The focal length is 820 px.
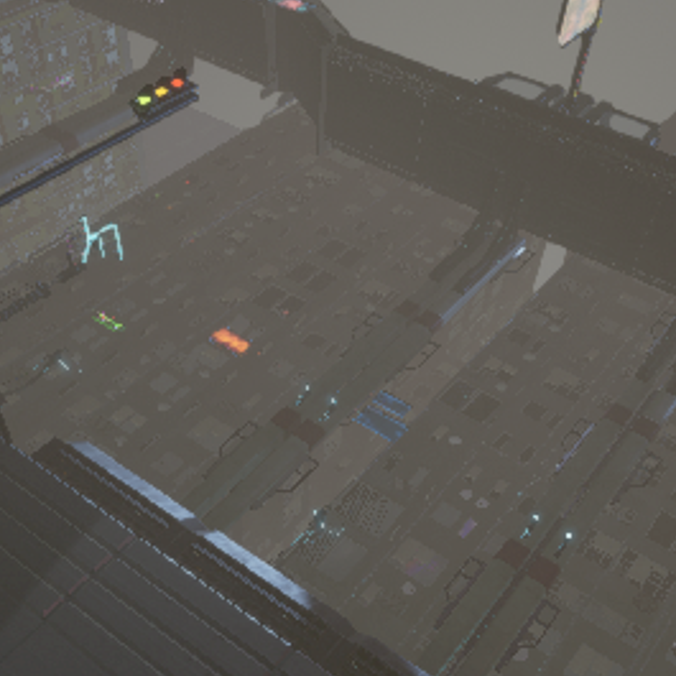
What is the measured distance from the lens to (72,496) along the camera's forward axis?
2446cm

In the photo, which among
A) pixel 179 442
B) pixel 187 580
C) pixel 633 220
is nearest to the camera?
pixel 187 580

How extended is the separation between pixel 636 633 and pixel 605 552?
4.35 metres

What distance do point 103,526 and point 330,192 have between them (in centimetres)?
3682

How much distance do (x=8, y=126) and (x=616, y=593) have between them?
230 feet

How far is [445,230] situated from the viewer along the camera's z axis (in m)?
56.7

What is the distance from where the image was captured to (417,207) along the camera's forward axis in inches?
2194

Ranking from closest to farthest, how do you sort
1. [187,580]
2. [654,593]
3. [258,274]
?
[187,580] → [654,593] → [258,274]

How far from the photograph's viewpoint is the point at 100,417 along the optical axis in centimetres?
3992

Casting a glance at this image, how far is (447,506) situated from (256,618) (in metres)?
18.6

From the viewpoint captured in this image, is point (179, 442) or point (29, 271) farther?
point (29, 271)

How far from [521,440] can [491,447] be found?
204 centimetres

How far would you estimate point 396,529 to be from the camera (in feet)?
121

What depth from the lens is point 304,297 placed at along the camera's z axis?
48128 millimetres

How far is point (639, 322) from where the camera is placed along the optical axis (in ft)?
165

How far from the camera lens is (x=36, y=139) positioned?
160 feet

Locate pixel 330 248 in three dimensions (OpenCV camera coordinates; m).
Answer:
(-0.56, -4.98, 52.17)

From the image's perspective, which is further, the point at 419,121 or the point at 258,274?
the point at 258,274

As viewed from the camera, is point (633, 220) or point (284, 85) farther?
point (284, 85)

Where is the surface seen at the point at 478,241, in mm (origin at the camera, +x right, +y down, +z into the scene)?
(6888, -4383, 42585)

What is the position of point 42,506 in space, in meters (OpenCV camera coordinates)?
(-9.05, 5.19, 24.10)

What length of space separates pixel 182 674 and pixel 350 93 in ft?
107

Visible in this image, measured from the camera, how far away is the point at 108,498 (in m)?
25.1
